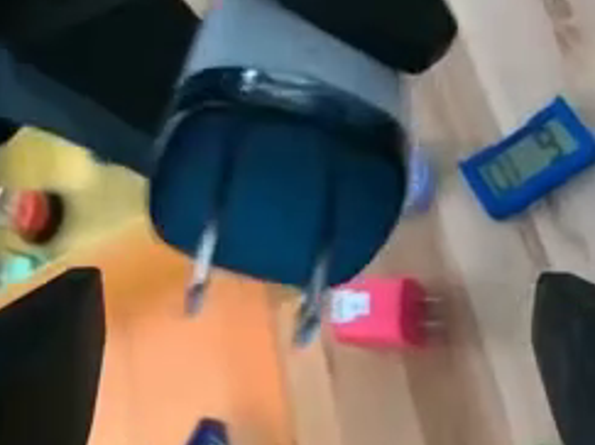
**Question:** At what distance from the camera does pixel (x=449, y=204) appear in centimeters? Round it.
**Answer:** The depth at pixel (x=449, y=204) is 43 cm.

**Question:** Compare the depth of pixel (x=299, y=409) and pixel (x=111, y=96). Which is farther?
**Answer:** In this photo, of pixel (x=299, y=409) and pixel (x=111, y=96), the more distant one is pixel (x=299, y=409).

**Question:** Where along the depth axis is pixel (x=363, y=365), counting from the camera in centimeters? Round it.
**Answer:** The distance from the camera to pixel (x=363, y=365) is 43 cm.

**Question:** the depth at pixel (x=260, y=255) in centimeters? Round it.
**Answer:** In camera coordinates, pixel (x=260, y=255) has a depth of 10 cm.

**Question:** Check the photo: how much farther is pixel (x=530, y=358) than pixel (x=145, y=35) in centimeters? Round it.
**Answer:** Along the depth axis, pixel (x=530, y=358) lies beyond pixel (x=145, y=35) by 25 cm.

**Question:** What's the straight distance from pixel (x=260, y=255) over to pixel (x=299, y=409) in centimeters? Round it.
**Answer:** The straight-line distance between pixel (x=260, y=255) and pixel (x=299, y=409) is 36 cm.

